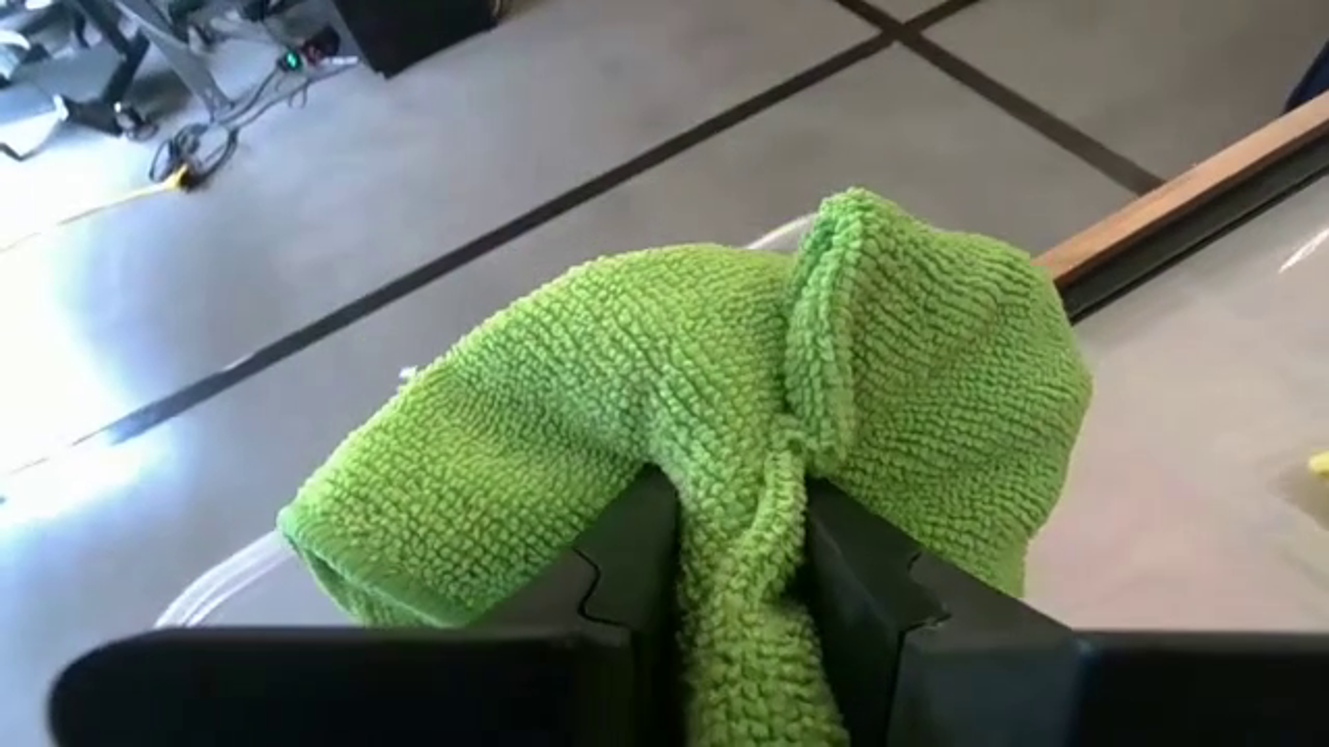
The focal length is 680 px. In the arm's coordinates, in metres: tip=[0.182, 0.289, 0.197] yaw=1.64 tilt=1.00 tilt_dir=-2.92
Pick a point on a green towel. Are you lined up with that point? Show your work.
Green towel: pixel (727, 436)
Spot straight below the gripper: (731, 496)
Error right in the image ≈ 0.002 m
Error up in the image ≈ 0.000 m
Image right, in the arm's axes = (cos(yaw), sin(yaw)) = (cos(1.64), sin(1.64)) = (-0.069, 0.998)
Image up, in the arm's axes = (-sin(yaw), cos(yaw)) = (-0.998, -0.069)
Move = error right × image right + error up × image up = 0.002 × (-0.069, 0.998) + 0.000 × (-0.998, -0.069) = (0.000, 0.002) m
New position = tip + move = (0.182, 0.289) + (0.000, 0.002) = (0.182, 0.291) m
Distance to move = √(0.000² + 0.002²) = 0.002 m
Lined up (within 0.02 m)? 0.002 < 0.02, so yes
